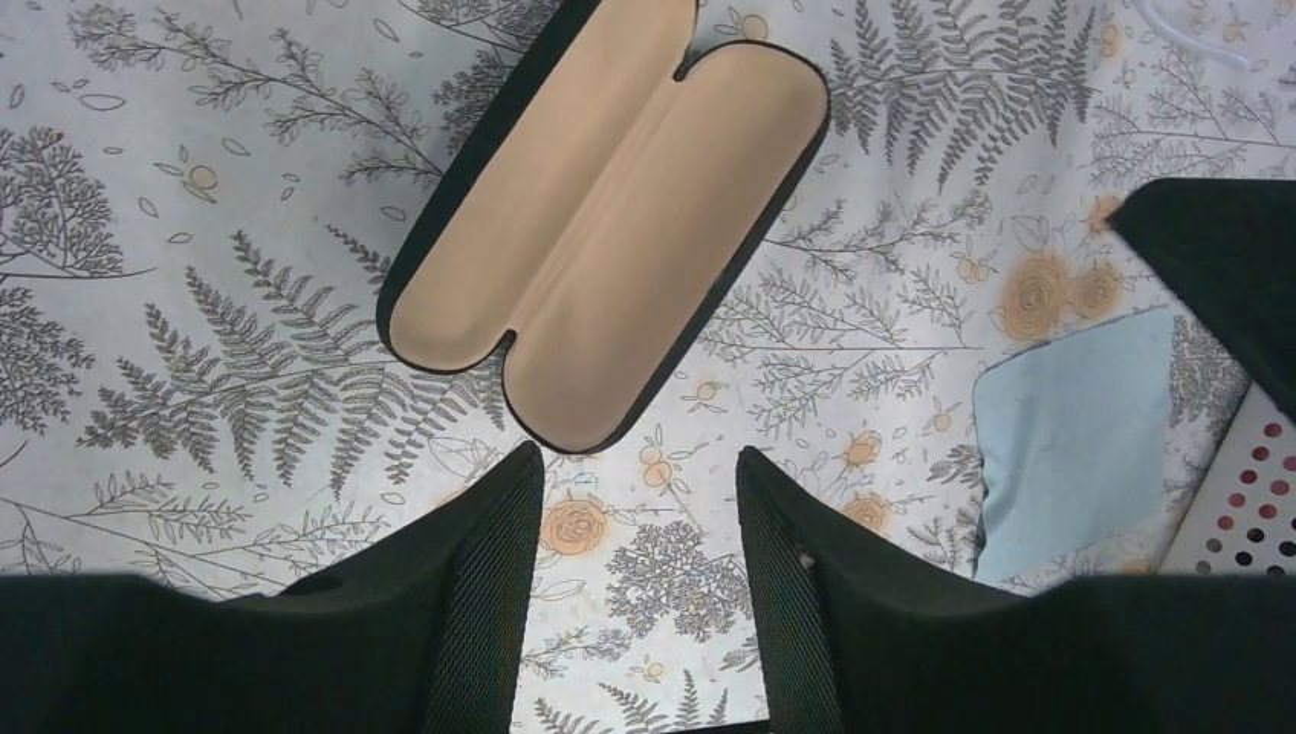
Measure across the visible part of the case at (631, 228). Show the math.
Actual size ≈ 9.3 cm
Endpoints: (475, 129), (727, 288)
Apparent size = √((727 - 475)² + (288 - 129)²) = 298 px
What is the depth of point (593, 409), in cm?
23.1
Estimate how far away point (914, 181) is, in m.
0.291
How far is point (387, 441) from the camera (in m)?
0.251
